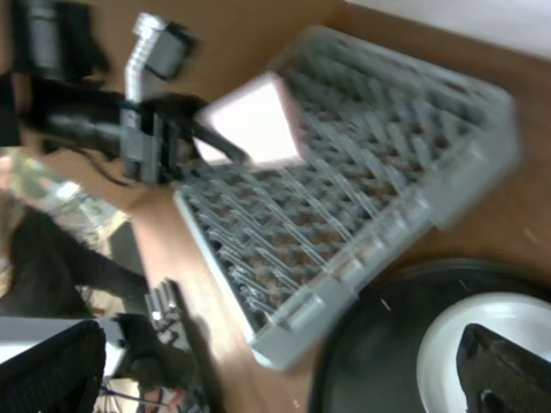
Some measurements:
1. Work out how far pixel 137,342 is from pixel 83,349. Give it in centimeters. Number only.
47.2
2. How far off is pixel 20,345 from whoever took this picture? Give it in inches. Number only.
16.5
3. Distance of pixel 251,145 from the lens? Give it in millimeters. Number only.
328
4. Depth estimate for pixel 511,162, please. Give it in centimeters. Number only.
52.2
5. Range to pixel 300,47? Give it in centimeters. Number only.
80.6
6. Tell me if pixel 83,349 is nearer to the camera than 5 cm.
Nope
